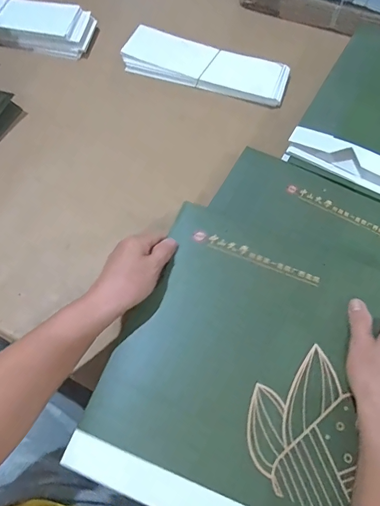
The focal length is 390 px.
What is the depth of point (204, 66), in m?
0.694
